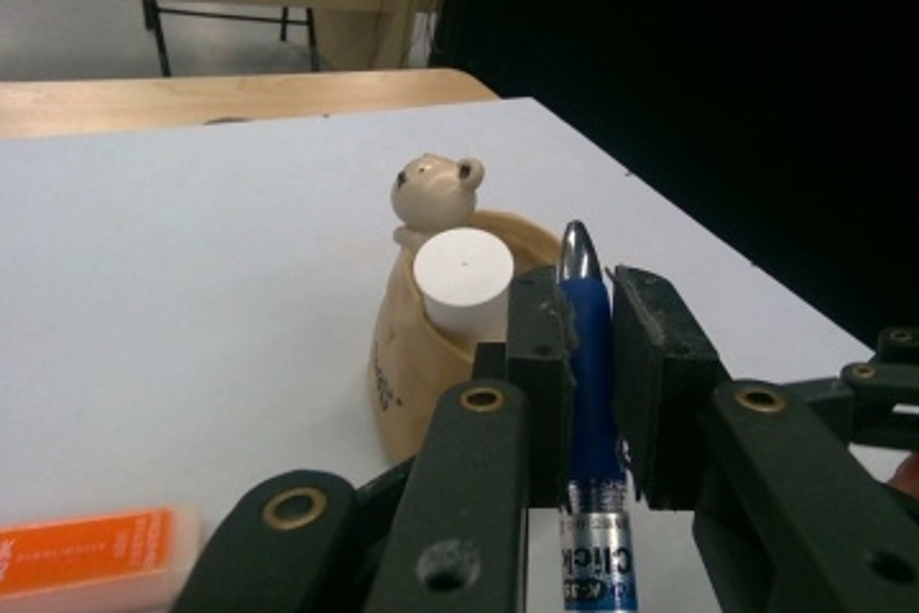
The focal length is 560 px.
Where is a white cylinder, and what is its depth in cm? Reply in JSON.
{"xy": [460, 274], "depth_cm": 14.9}
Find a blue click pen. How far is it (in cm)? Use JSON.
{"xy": [588, 371], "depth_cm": 9.0}
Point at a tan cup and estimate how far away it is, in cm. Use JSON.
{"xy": [404, 371], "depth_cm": 17.3}
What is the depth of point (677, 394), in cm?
7.5
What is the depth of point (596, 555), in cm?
7.6
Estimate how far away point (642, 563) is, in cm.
20.7
